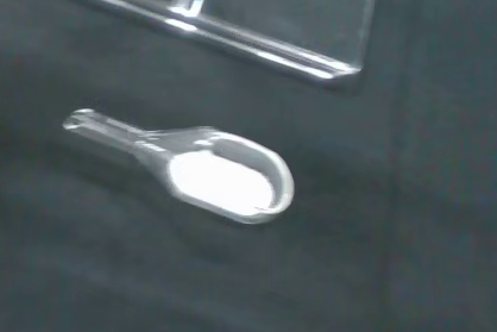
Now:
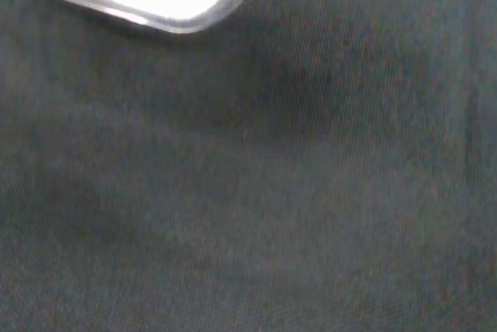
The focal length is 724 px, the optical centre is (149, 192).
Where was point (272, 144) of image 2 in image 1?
[286, 283]
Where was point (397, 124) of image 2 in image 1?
[345, 273]
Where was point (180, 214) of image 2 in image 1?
[244, 317]
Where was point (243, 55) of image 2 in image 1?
[272, 234]
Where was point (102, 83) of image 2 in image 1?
[206, 249]
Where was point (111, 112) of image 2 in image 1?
[211, 264]
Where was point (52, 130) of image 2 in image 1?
[185, 273]
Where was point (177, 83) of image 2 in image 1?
[241, 249]
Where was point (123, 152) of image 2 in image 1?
[217, 286]
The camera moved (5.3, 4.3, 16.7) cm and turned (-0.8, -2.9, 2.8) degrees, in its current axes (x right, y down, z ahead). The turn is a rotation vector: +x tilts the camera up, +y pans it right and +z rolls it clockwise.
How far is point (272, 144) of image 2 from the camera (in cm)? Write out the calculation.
Match in image 1: (286, 283)
Lens distortion: small
With the camera's turn undone = (286, 283) rotated by (0.8, 2.9, -2.8) degrees = (328, 266)
Shift in y = 266 − 144 = 122 px
Pixels from centre = 266 − 192 = 74 px
Depth = (focal length × move down − pixels from centre × move ahead) / shift = (724 × 4.3 − 74 × 16.7) / 122 = (3113.2 − 1235.8) / 122 = 1877.4 / 122 = 15.4 cm
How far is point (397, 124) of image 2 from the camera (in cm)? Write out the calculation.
Match in image 1: (345, 273)
Lens distortion: small
With the camera's turn undone = (345, 273) rotated by (0.8, 2.9, -2.8) degrees = (388, 253)
Shift in y = 253 − 124 = 129 px
Pixels from centre = 253 − 192 = 61 px
Depth = (focal length × move down − pixels from centre × move ahead) / shift = (724 × 4.3 − 61 × 16.7) / 129 = (3113.2 − 1018.7) / 129 = 2094.5 / 129 = 16.2 cm
